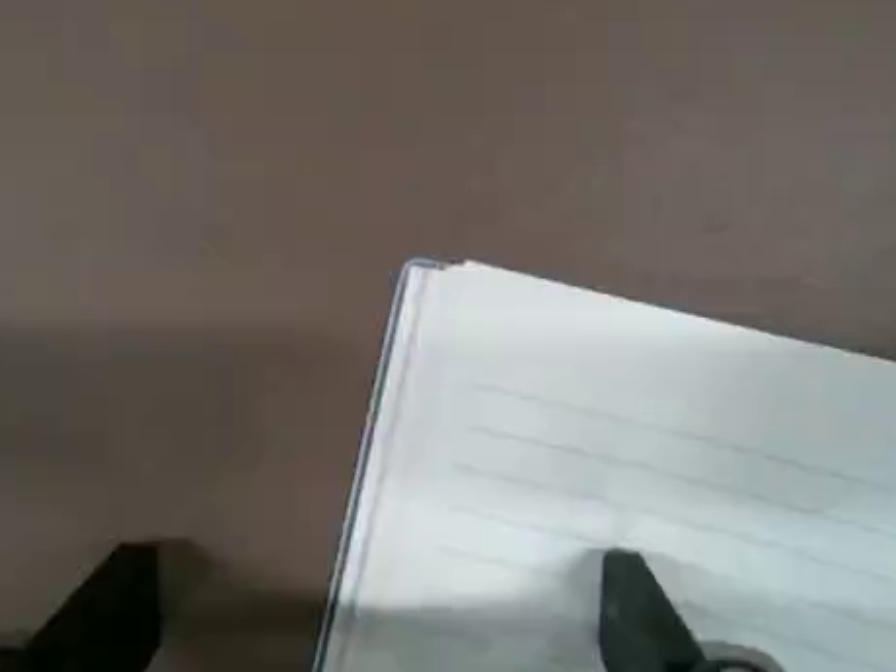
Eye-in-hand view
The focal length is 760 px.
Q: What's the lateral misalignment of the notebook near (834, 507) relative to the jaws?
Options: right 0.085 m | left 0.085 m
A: right 0.085 m
